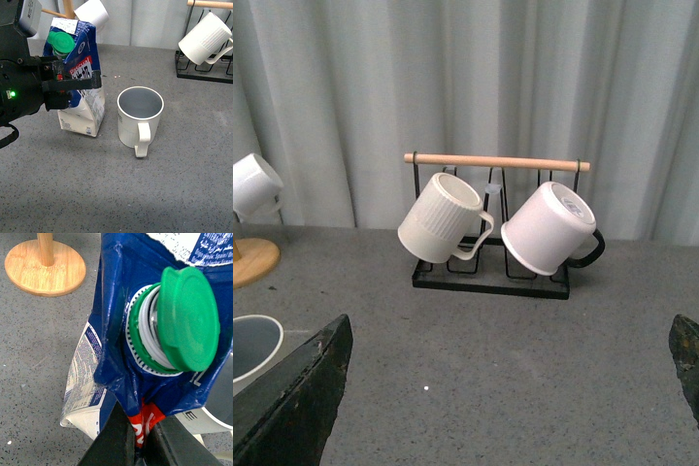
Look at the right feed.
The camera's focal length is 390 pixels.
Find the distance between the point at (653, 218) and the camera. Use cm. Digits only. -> 68.4
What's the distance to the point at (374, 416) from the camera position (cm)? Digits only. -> 38.4
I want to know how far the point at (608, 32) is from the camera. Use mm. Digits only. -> 549
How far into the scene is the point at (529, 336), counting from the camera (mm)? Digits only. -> 477
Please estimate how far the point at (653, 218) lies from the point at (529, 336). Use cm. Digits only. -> 36.5
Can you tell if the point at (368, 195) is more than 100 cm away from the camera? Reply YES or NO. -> NO
